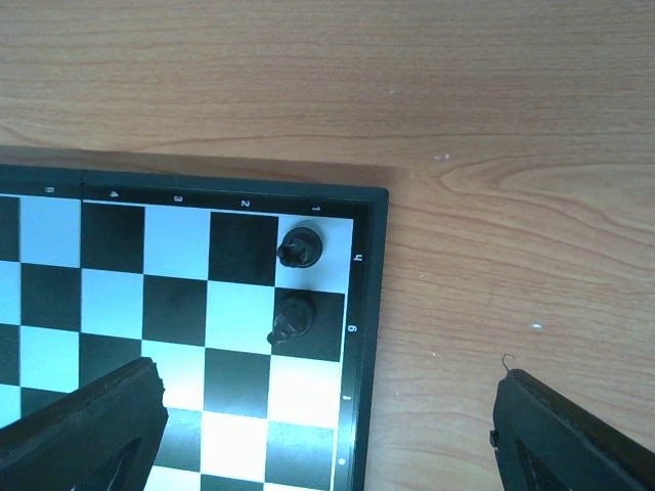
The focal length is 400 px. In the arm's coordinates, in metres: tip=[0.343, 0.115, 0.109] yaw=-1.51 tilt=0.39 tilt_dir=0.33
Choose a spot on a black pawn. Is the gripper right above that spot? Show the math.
Black pawn: at (294, 312)
Going straight down, the gripper lands at: (353, 307)
Gap right in the picture ≈ -0.024 m
Gap up in the picture ≈ -0.001 m
Picture right, in the arm's axes = (cos(yaw), sin(yaw)) = (cos(-1.51), sin(-1.51)) = (0.061, -0.998)
Picture up, in the arm's axes = (-sin(yaw), cos(yaw)) = (0.998, 0.061)
Move = gap right · picture right + gap up · picture up = -0.024 · (0.061, -0.998) + (-0.001) · (0.998, 0.061) = (-0.002, 0.024) m
New position = tip + move = (0.343, 0.115) + (-0.002, 0.024) = (0.341, 0.139) m
Distance to move = √((-0.002)² + 0.024²) = 0.024 m
Lined up (within 0.02 m)? 0.024 ≥ 0.02, so no
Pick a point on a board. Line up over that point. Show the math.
Board: at (126, 266)
Going straight down, the gripper lands at: (353, 307)
Gap right in the picture ≈ -0.107 m
Gap up in the picture ≈ 0.017 m
Picture right, in the arm's axes = (cos(yaw), sin(yaw)) = (cos(-1.51), sin(-1.51)) = (0.061, -0.998)
Picture up, in the arm's axes = (-sin(yaw), cos(yaw)) = (0.998, 0.061)
Move = gap right · picture right + gap up · picture up = -0.107 · (0.061, -0.998) + 0.017 · (0.998, 0.061) = (0.010, 0.108) m
New position = tip + move = (0.343, 0.115) + (0.010, 0.108) = (0.353, 0.223) m
Distance to move = √(0.010² + 0.108²) = 0.108 m
Lined up before moving (within 0.02 m)? 0.108 ≥ 0.02, so no
